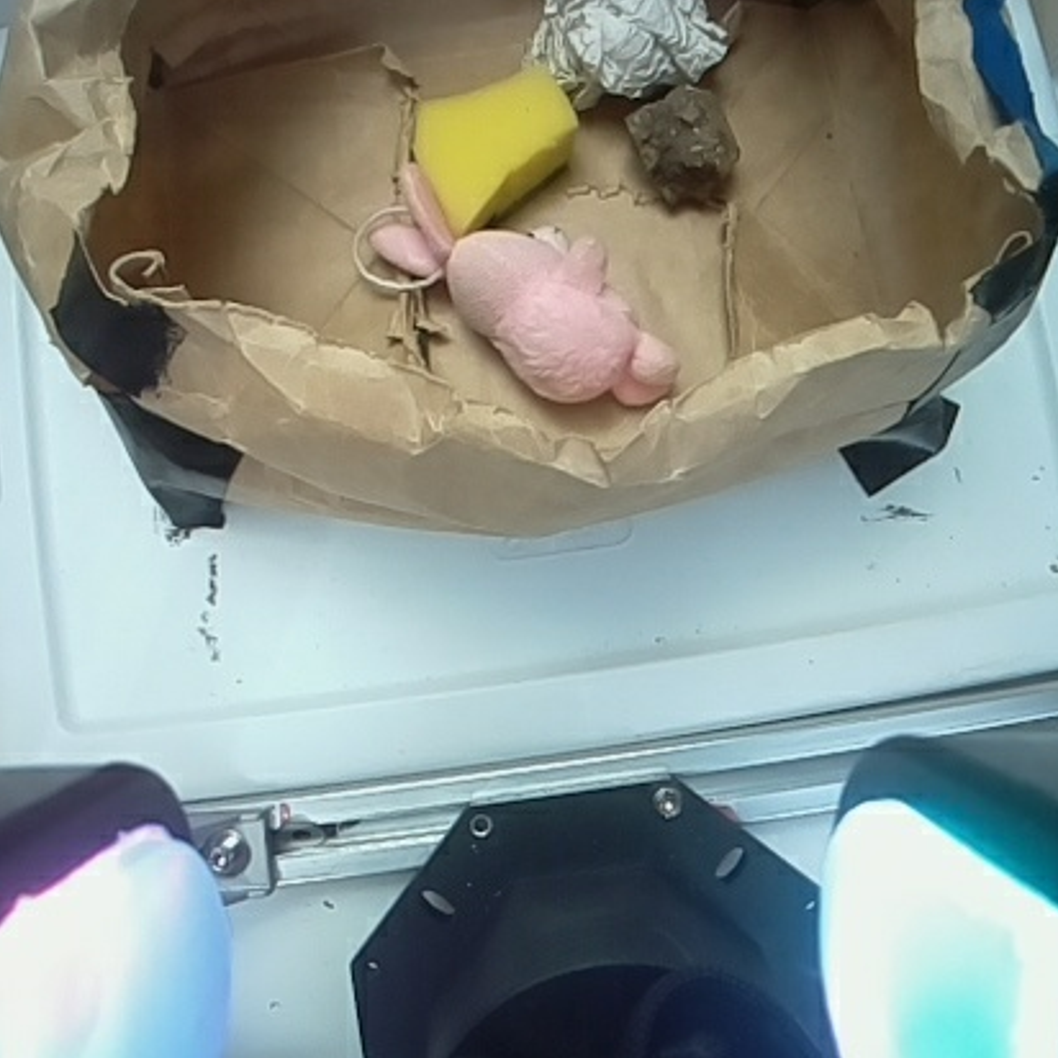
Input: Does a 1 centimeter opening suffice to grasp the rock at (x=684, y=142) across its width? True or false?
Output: false
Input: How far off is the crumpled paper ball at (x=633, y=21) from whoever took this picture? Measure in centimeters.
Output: roughly 25.7 centimeters
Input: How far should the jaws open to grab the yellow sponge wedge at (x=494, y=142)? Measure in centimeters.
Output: roughly 5.4 centimeters
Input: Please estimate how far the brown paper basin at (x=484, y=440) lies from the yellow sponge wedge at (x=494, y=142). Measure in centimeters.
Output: roughly 15.0 centimeters
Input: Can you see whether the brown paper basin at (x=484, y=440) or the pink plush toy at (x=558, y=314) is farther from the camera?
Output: the pink plush toy
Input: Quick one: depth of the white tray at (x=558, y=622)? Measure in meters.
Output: roughly 0.285 meters
